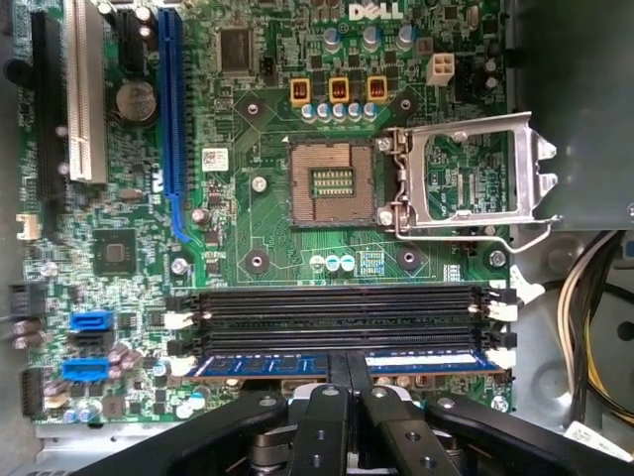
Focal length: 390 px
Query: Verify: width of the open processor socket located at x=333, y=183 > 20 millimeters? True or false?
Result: true
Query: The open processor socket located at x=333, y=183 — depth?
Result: 192 millimeters
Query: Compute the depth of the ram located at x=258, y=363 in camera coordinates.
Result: 181 millimeters
